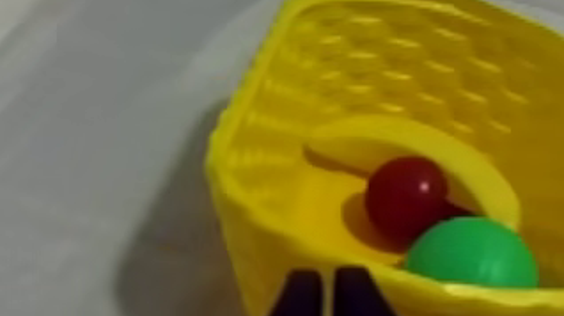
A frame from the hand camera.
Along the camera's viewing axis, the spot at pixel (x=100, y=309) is 345 millimetres out.
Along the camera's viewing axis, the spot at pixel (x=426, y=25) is 412 millimetres out.
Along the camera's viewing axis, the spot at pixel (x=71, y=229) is 390 millimetres out.
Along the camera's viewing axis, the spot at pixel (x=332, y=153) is 425 millimetres out.
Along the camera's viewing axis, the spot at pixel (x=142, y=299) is 352 millimetres out.
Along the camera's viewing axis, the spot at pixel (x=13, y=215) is 396 millimetres out.
